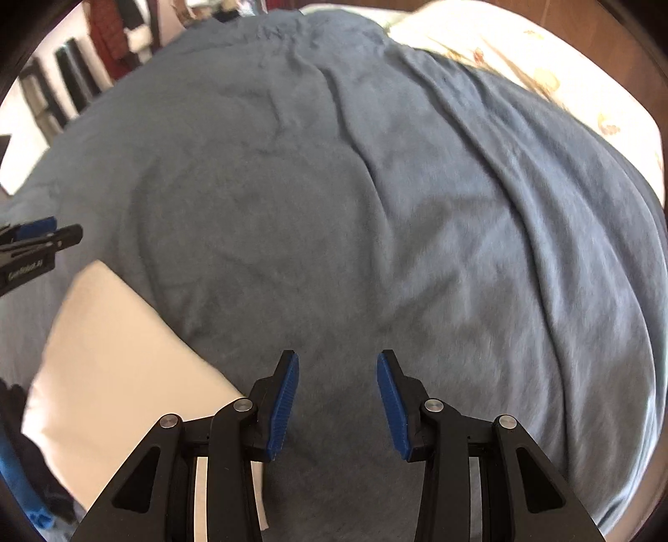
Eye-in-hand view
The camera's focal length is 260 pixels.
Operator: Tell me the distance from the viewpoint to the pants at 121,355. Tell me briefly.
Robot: It's 11.4 centimeters away.
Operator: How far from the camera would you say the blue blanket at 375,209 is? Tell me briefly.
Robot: Roughly 19.0 centimeters.
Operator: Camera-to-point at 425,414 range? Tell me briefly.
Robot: Close to 6.7 centimeters.
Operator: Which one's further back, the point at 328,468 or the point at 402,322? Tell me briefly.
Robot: The point at 402,322 is more distant.
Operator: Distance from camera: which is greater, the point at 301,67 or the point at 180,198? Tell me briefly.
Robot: The point at 301,67 is further.
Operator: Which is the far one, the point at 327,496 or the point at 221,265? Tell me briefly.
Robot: The point at 221,265 is further.
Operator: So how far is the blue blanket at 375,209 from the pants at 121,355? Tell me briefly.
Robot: It's about 20.8 centimeters.
